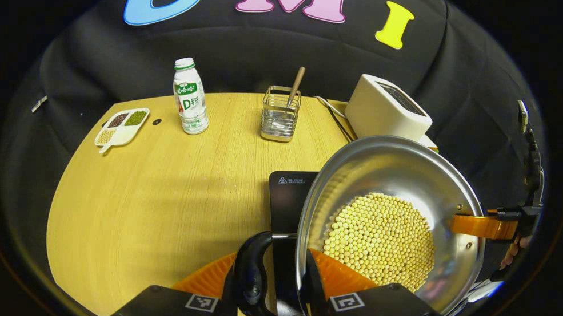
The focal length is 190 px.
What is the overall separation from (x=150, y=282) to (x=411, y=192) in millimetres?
429

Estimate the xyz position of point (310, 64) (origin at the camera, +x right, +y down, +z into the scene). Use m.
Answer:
(0.102, -0.371, 0.557)

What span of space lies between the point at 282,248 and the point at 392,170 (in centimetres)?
18.3

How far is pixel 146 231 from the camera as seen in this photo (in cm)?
22.0

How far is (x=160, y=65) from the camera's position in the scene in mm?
450

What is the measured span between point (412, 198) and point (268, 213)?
232 mm

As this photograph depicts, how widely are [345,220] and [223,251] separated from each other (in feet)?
0.594

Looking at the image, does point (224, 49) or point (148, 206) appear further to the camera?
point (224, 49)

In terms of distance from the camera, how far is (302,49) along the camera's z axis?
51.1cm

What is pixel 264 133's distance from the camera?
0.391 m

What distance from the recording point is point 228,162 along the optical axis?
0.350m

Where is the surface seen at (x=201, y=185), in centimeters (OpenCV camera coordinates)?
(-14.5, 5.4, 30.5)

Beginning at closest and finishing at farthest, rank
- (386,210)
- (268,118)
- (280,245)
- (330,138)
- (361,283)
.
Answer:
(361,283)
(280,245)
(386,210)
(268,118)
(330,138)

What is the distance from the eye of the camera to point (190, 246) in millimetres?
221

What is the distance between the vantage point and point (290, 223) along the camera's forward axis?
0.215 m

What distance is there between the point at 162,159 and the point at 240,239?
0.828ft

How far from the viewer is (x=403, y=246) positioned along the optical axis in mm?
173

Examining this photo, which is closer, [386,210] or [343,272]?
[343,272]

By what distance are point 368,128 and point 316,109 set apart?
0.190m

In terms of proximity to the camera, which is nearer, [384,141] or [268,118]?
[384,141]

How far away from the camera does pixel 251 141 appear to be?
40.0 centimetres

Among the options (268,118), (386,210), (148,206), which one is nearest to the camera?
(386,210)

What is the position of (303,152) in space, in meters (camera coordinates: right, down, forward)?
(0.047, -0.014, 0.392)
